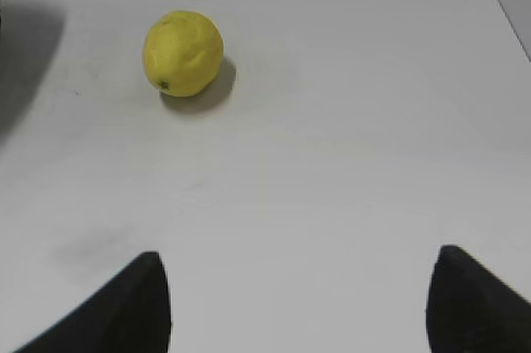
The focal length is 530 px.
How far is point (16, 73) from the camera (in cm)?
44.7
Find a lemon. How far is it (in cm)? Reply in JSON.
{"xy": [184, 54], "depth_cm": 39.1}
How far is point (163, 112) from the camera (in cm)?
42.1
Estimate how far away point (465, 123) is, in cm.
41.4
